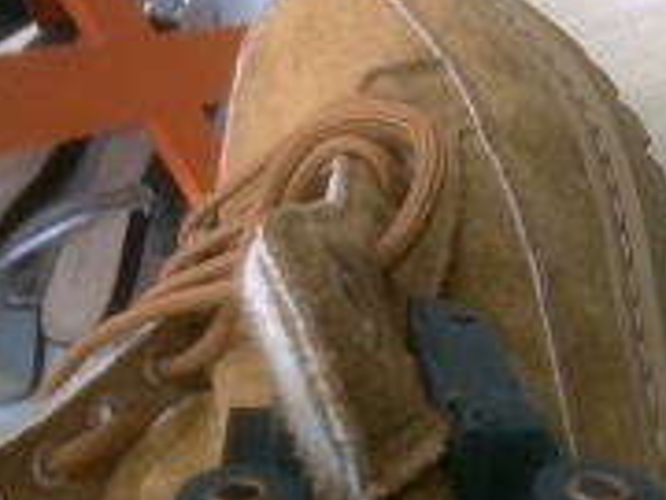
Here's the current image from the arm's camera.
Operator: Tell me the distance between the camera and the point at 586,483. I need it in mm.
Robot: 76 mm
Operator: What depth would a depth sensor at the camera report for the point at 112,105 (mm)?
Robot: 293 mm
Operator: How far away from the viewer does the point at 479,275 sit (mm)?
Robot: 150 mm
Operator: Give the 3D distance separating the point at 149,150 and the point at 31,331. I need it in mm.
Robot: 134 mm
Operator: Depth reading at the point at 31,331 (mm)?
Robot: 433 mm
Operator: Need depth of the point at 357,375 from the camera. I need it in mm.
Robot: 85 mm
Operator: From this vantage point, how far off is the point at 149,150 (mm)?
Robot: 376 mm
